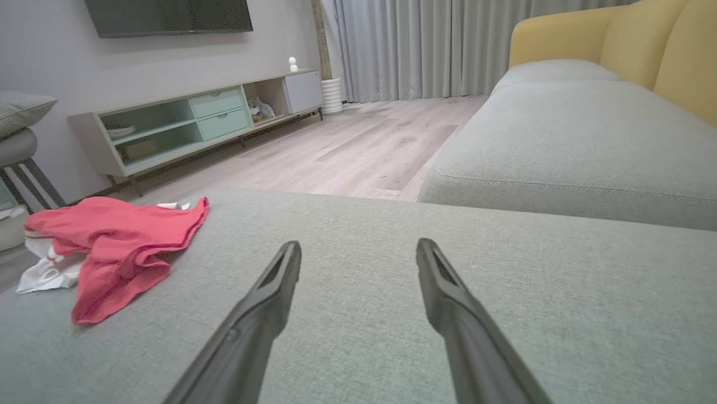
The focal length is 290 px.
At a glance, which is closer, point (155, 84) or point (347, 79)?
point (155, 84)

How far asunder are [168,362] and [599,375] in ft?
0.88

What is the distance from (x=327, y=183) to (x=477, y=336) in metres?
1.42

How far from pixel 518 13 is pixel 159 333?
3612 millimetres

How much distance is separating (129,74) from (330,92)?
183.3 cm

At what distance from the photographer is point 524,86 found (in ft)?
3.84

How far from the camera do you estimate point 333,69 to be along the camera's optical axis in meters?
3.68

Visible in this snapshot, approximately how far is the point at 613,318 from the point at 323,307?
19.2 centimetres

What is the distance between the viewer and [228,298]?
0.24m

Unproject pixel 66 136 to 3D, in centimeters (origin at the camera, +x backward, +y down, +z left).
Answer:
(-160.0, -38.0, 168.2)

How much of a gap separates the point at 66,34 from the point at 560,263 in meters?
2.43

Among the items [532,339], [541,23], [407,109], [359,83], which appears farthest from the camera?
[359,83]

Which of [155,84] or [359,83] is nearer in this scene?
[155,84]

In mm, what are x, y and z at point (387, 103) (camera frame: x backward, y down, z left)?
(-3501, -1157, -336)

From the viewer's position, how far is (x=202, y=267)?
0.29m

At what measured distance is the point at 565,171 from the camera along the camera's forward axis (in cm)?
46.9

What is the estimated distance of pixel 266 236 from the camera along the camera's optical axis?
328 millimetres

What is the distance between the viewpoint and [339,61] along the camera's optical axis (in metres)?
3.79

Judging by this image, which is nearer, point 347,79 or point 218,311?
point 218,311

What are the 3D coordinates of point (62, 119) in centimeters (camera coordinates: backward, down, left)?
(-157.8, -47.4, 167.7)

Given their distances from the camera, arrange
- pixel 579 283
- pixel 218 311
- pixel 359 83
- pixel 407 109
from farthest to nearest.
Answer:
pixel 359 83, pixel 407 109, pixel 218 311, pixel 579 283

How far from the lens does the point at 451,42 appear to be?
316.6 cm

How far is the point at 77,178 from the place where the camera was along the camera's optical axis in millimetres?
1660
